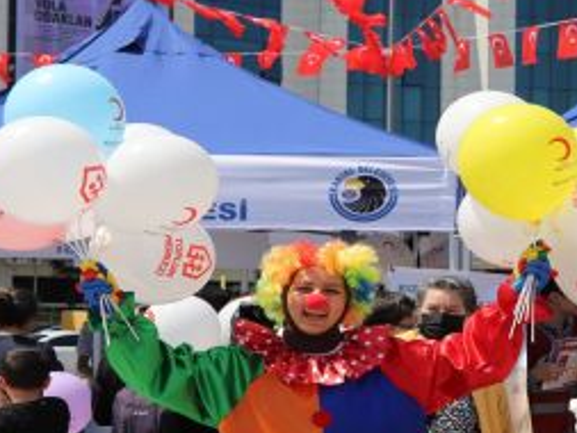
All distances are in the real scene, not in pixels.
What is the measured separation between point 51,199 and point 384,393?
41.8 inches

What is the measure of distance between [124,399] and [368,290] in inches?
94.2

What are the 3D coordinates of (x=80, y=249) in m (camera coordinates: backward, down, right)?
(-3.90, 0.10, -0.62)

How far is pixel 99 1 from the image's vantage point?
43.7 m

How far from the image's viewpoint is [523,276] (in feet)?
11.4

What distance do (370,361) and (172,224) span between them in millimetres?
696

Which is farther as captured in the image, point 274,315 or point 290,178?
point 290,178

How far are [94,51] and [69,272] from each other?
531 inches

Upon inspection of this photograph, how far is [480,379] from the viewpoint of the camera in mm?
3483

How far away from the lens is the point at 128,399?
5.72m

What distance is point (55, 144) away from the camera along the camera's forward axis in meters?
3.65

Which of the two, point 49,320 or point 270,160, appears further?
point 49,320

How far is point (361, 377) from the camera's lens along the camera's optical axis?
347cm

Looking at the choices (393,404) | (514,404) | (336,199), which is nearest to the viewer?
(393,404)

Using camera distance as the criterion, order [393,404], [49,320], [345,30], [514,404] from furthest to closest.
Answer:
[345,30] > [49,320] > [514,404] > [393,404]

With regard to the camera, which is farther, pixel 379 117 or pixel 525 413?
pixel 379 117

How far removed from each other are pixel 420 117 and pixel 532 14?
6876 mm

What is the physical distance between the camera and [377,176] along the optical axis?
676cm

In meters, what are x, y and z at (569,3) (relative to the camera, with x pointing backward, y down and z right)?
(-53.23, -8.58, 11.31)

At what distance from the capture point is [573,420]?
21.8 ft

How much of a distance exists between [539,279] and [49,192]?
1358 mm

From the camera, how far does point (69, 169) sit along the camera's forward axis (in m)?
3.63

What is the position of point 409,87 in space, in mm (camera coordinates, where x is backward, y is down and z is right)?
(-49759, -4848, 4564)
